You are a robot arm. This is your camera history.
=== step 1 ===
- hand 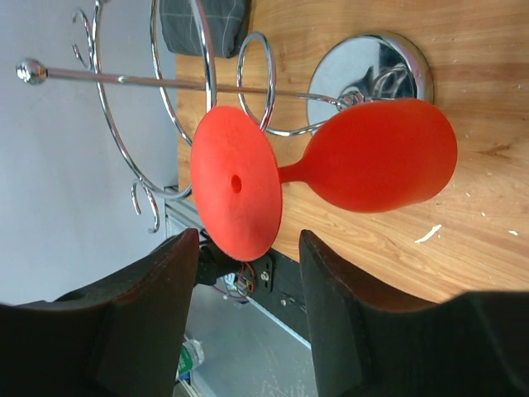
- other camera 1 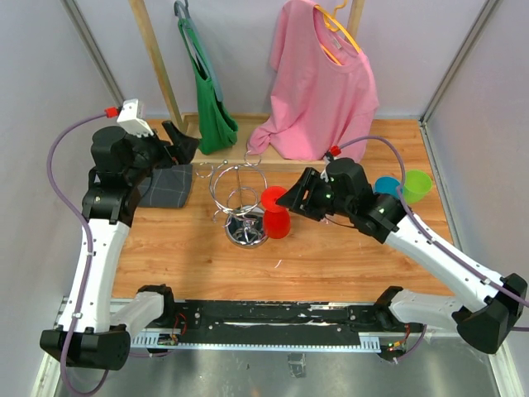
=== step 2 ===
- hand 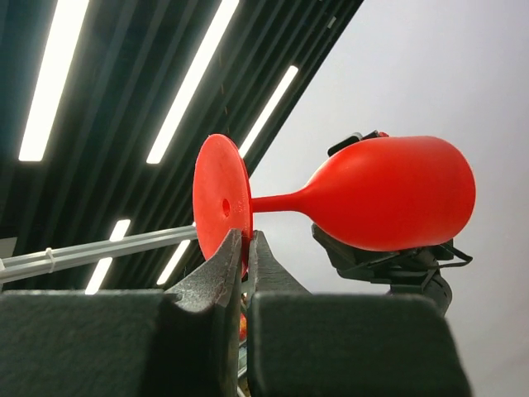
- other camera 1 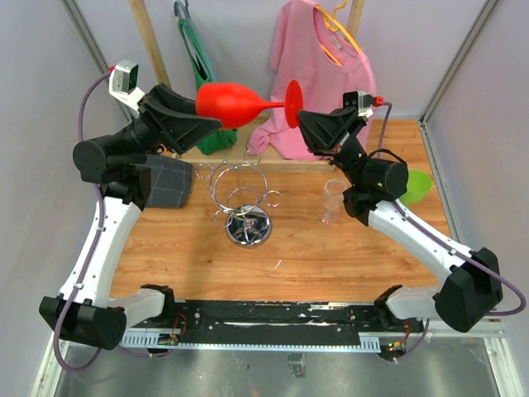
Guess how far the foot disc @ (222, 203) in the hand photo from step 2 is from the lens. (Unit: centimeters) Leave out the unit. 16.7
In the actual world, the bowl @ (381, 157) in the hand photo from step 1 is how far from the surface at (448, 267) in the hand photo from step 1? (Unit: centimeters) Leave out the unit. 19.6
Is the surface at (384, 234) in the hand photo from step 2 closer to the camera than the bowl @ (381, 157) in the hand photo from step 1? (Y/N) Y
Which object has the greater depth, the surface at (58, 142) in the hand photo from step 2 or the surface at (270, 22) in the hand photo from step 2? surface at (270, 22) in the hand photo from step 2
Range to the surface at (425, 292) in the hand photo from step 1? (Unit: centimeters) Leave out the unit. 33.8
